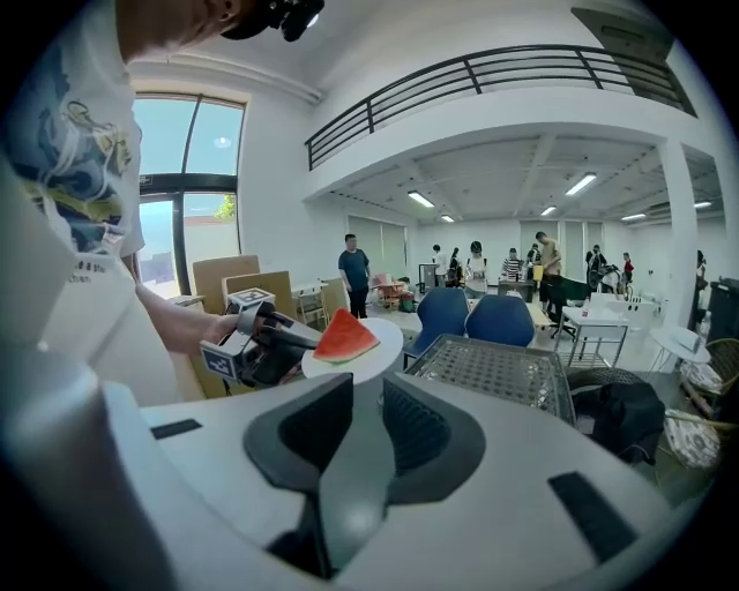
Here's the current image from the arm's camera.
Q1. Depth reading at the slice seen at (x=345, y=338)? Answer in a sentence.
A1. The slice seen at (x=345, y=338) is at a depth of 0.22 m.

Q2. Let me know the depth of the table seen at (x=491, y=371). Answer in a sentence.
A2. As far as I can tell, the table seen at (x=491, y=371) is 0.58 m from the camera.

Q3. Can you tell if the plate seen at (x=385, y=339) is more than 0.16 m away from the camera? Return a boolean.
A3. true

